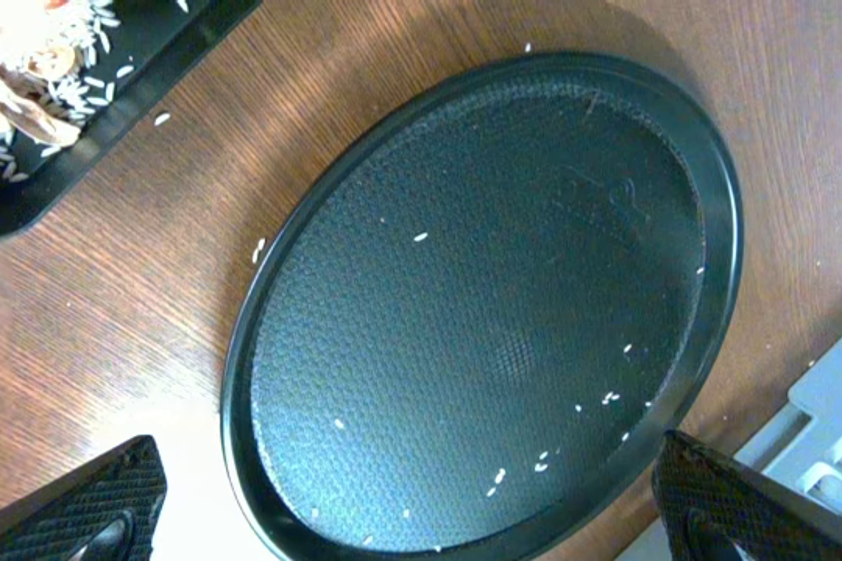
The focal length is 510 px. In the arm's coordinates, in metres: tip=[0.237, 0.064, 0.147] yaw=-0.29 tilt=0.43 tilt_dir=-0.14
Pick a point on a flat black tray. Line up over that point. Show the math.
Flat black tray: pixel (117, 127)
Spot straight below the gripper: (275, 242)
Gap right in the image ≈ -0.050 m
Gap up in the image ≈ 0.050 m
Image right, in the arm's axes = (cos(yaw), sin(yaw)) = (cos(-0.29), sin(-0.29)) = (0.958, -0.286)
Image up, in the arm's axes = (-sin(yaw), cos(yaw)) = (0.286, 0.958)
Move = gap right · image right + gap up · image up = -0.050 · (0.958, -0.286) + 0.050 · (0.286, 0.958) = (-0.034, 0.062) m
Goal = tip + move = (0.237, 0.064) + (-0.034, 0.062) = (0.203, 0.126) m
Distance to move = √((-0.034)² + 0.062²) = 0.071 m
Lined up to begin with (within 0.02 m)? 0.071 ≥ 0.02, so no
